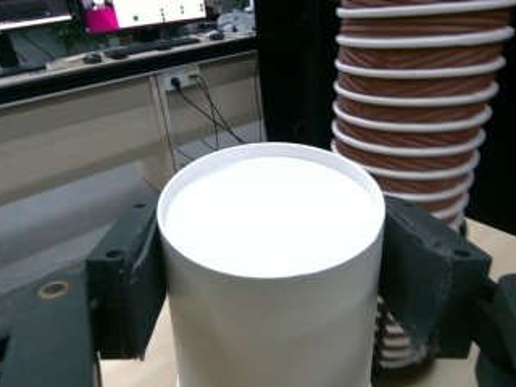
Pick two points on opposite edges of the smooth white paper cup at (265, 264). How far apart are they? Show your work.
Real span ≈ 5.0 cm
Edges: (166, 264), (379, 264)
Span in pixels = 379 − 166 = 213 px
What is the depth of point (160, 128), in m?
1.53
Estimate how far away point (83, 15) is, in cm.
151.1
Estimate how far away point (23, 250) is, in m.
1.57
